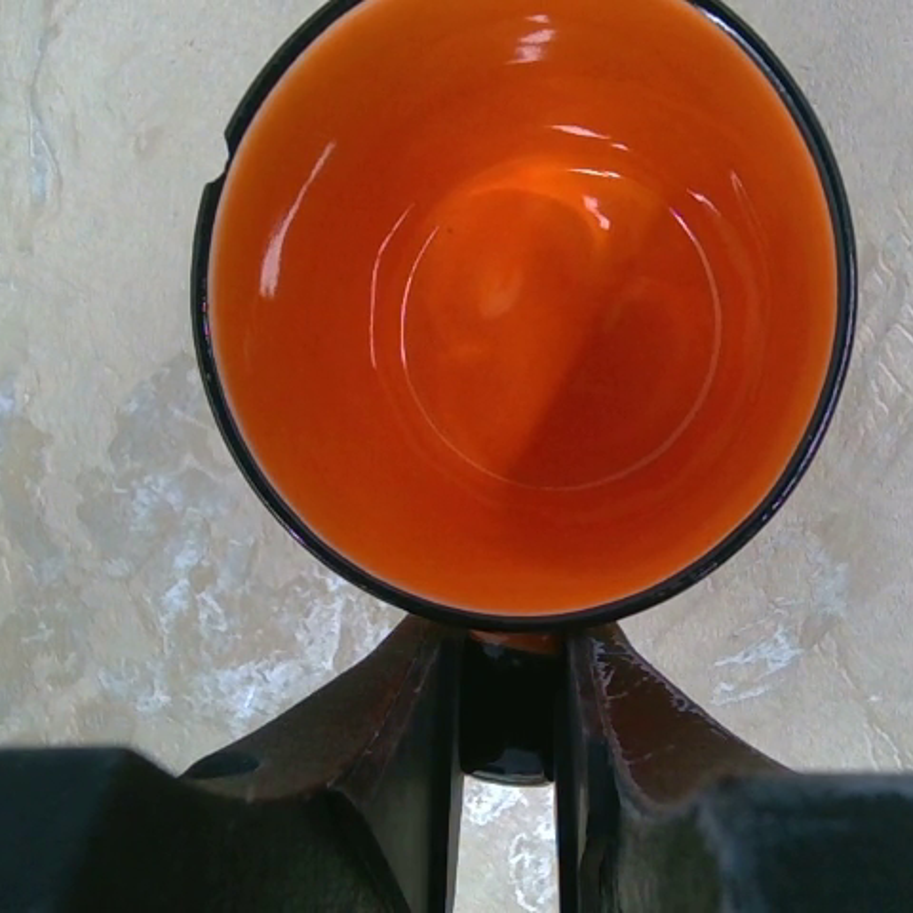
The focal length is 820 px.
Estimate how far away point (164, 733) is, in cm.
21.9
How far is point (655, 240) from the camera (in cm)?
14.9
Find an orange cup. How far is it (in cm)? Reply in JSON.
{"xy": [527, 248], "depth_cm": 15.3}
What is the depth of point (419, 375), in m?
0.156
